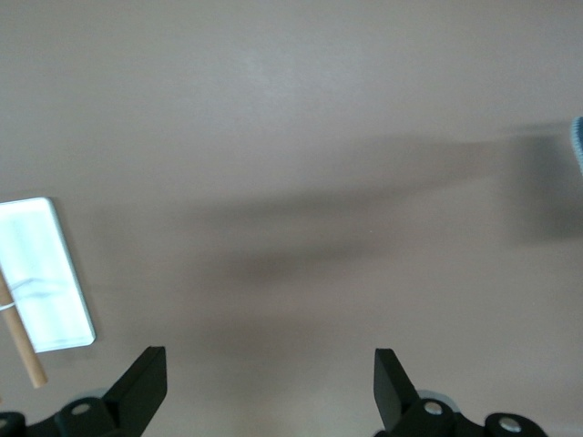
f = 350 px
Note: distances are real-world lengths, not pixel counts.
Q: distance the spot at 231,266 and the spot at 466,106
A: ~40.6 cm
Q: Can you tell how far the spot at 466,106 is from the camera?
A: ~48.3 cm
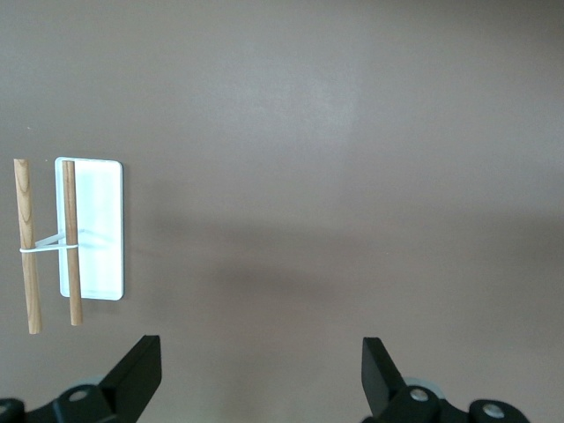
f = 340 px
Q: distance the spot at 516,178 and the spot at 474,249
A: ~13.6 cm
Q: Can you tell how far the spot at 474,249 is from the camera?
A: ~58.3 cm
